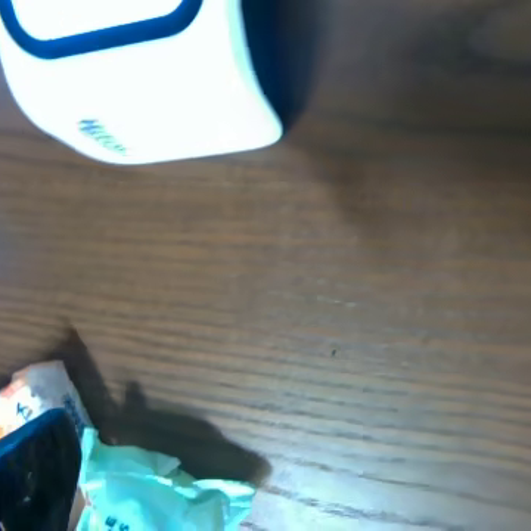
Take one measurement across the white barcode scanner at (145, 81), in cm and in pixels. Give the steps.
Real size ≈ 8.7 cm
Edges: (8, 81), (257, 81)
Apparent size = 257 - 8 = 249 px
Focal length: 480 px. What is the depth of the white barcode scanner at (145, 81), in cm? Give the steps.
Distance from the camera = focal length × real size / apparent size = 480 × 8.7 / 249 = 16.8 cm
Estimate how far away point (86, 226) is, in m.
0.227
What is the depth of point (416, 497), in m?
0.191
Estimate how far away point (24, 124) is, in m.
0.234
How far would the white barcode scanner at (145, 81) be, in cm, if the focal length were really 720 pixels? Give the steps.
Distance from the camera = focal length × real size / apparent size = 720 × 8.7 / 249 = 25.2 cm
